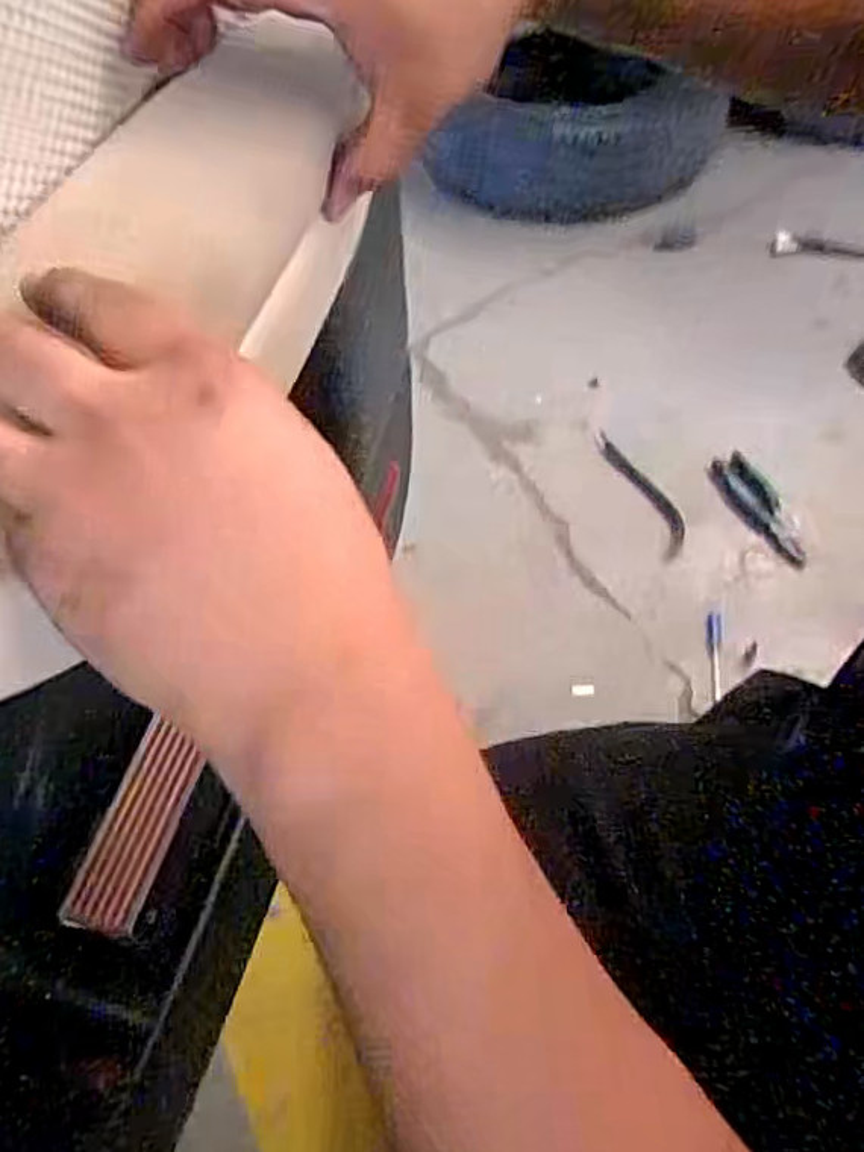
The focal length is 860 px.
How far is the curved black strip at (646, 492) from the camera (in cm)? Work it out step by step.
Endpoints: (602, 431), (678, 554)
True size ≈ 21.9 cm
Size in pixels = √((678 − 602)² + (554 − 431)²) = 145 px
Depth = focal length × true size ÷ size in pixels = 860 × 21.9 ÷ 145 = 129.9 cm
